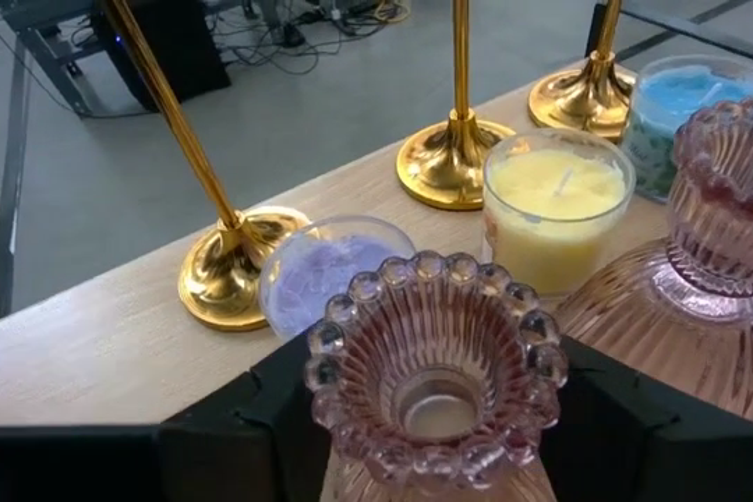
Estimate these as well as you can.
**What's the vertical misalignment between the gripper heading and the yellow candle @ <555, 197>, seen in the wrist cam?**
up: 2.0 centimetres

**What's the vertical misalignment between the gripper heading and the blue candle @ <685, 82>, seen in the wrist cam?**
up: 6.0 centimetres

**Tell me how much farther the gripper must advance to line up with the yellow candle @ <555, 197>.**
6.3 centimetres

**To grab the blue candle @ <685, 82>, do I steer left or right?**
right

**In the direction the gripper is pointing, how far off is the blue candle @ <685, 82>?**
11.3 centimetres

**Lateral offset direction of the yellow candle @ <555, 197> relative to the TCP: left or right?**
right

**from the fingertips, is the beaded top cup @ <437, 367> under 5 centimetres away
Write 1 for yes and 0 for no.**
1

